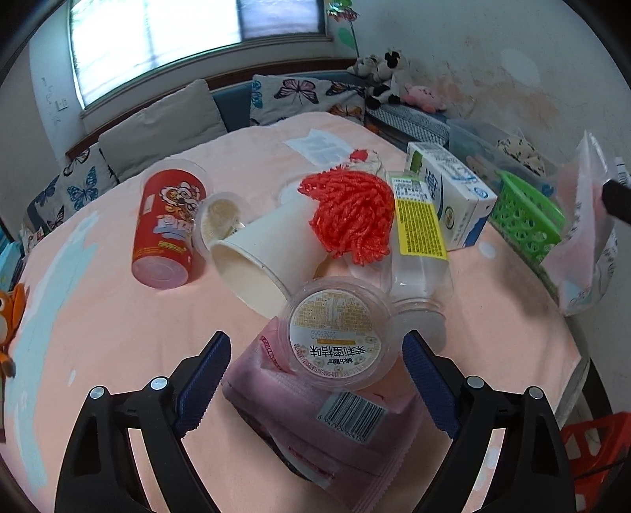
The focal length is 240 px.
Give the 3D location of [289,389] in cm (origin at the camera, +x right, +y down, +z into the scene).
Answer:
(-1.3, 6.2, 11.4)

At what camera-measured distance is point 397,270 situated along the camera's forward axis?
148mm

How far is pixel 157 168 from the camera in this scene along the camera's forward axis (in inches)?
8.03

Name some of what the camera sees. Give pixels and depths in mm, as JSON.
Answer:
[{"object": "peach-blanketed table", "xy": [118, 327], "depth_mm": 179}, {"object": "red cup", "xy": [168, 233], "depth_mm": 177}]

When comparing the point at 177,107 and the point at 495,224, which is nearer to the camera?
the point at 495,224

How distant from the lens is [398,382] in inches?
4.63

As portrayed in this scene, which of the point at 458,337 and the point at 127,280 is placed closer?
the point at 458,337

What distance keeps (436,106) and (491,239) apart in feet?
3.595

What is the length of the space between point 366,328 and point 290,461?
3.58 inches

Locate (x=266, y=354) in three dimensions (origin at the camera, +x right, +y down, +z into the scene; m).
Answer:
(-0.028, 0.048, 0.129)

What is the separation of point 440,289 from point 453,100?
1.243 metres

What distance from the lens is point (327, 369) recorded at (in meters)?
0.122

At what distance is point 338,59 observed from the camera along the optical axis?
3.856ft

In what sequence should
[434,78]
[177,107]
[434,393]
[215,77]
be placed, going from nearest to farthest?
[434,393] < [177,107] < [434,78] < [215,77]

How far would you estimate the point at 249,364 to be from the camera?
0.126 meters

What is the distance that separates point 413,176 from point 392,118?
43.29 inches

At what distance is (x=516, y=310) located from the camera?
165 millimetres

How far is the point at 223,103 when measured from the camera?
0.910m
